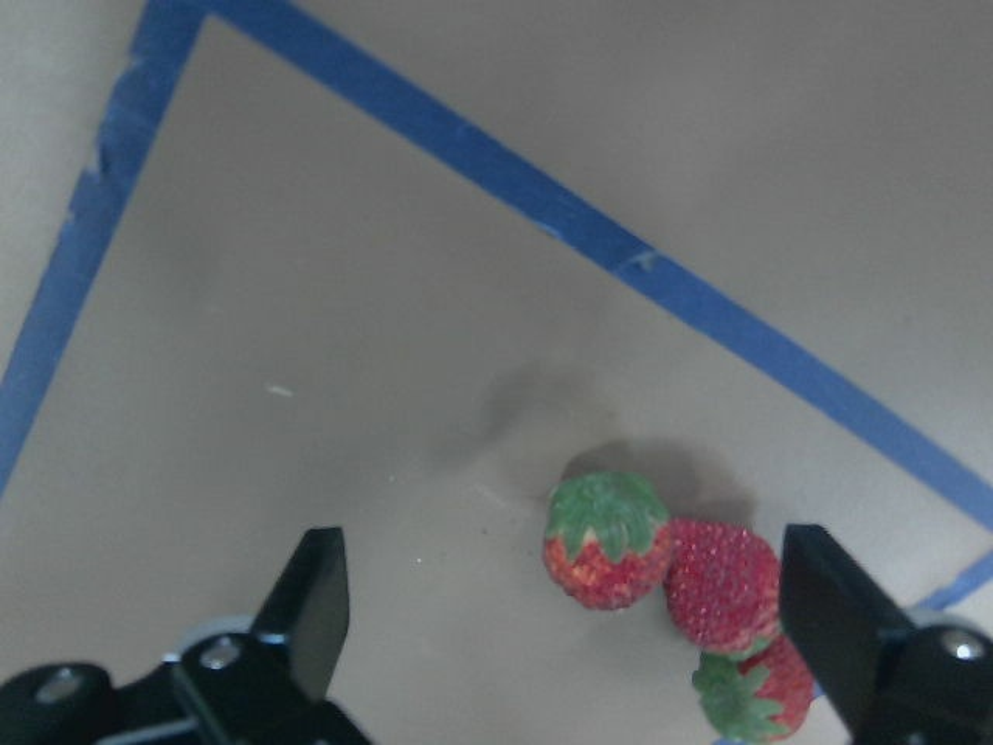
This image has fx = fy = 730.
[request] left/right distance from the fingertips to the strawberry at column 608, row 536
Tell me briefly.
[reply] Best guess: 11 mm right.
[request] How far does the hand need to go straight ahead to be even with the strawberry at column 608, row 536? Tell me briefly.
[reply] About 6 mm along the axis.
